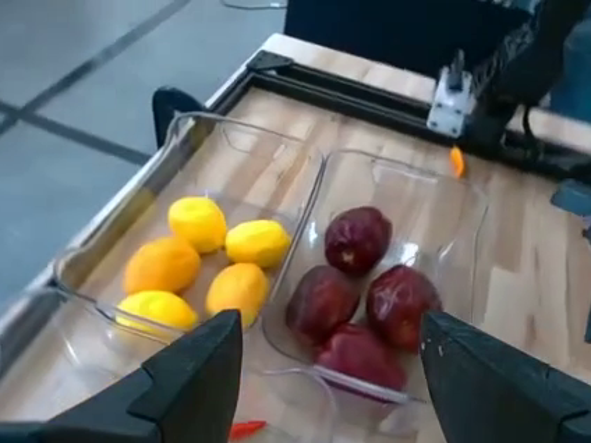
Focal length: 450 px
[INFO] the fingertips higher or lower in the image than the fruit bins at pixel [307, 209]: lower
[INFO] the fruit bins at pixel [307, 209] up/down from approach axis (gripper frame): 7 cm down
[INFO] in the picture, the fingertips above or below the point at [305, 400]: above
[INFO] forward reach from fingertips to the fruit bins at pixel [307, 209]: 39 cm
